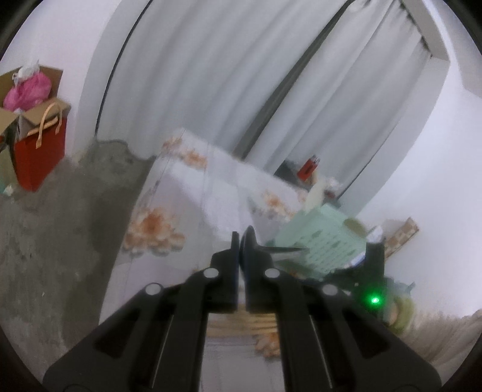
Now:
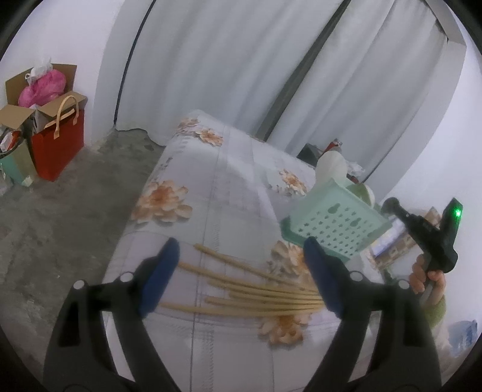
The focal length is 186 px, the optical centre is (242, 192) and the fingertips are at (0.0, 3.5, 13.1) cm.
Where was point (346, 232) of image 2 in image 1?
[327, 253]
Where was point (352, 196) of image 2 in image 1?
[334, 222]
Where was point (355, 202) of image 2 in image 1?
[336, 227]
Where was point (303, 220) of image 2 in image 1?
[288, 244]
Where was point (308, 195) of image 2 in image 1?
[291, 219]
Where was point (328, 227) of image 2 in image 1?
[310, 250]
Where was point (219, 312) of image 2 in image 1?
[221, 334]
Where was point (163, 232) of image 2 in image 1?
[159, 261]
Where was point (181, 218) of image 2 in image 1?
[175, 247]
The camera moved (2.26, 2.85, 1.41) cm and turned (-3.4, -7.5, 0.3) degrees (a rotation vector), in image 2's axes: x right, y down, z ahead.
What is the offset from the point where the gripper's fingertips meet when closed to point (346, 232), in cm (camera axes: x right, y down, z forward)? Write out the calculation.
In image 1: (327, 253)
Lens distortion: too large to triangulate
Depth by eye ≈ 29.8 cm
Right of the camera ≈ 19.3 cm
Down from the camera ≈ 7.5 cm
Offset = (right, down, depth) - fingertips = (19.3, 7.5, 29.8) - (0.0, 3.5, 13.1) = (19.3, 4.0, 16.7) cm
Between the fingers? no
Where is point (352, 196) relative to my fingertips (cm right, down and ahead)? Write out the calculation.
In image 1: (334, 222)
Lens distortion: too large to triangulate
Depth by eye ≈ 25.2 cm
Right of the camera ≈ 17.2 cm
Down from the camera ≈ 0.6 cm
Offset = (right, down, depth) - fingertips = (17.2, 0.6, 25.2) - (0.0, 3.5, 13.1) = (17.2, -2.9, 12.1) cm
Between the fingers? no
